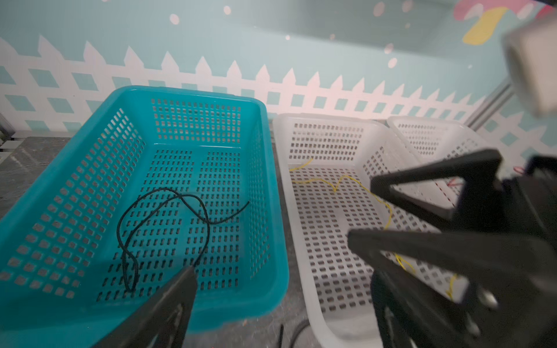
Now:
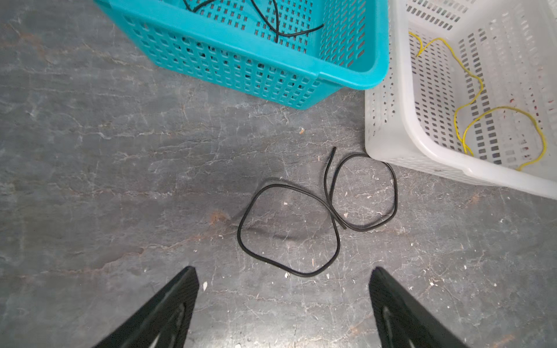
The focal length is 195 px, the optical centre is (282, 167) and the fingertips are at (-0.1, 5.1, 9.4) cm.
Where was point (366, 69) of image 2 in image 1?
[269, 288]
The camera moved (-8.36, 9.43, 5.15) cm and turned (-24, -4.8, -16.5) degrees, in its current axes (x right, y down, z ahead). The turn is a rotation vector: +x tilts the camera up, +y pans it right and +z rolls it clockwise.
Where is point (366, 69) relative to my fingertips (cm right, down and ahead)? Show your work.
Match in image 1: (269, 288)
Lens distortion: small, but non-square pixels can throw off triangulation
Depth ~ 17.1 cm
Right of the camera ~ 7.4 cm
Down from the camera ~ -8.0 cm
Offset = (right, down, depth) - fingertips = (7.4, -8.0, 17.1) - (-0.1, 5.1, 9.4) = (7.5, -13.1, 7.7) cm
Between the fingers? no
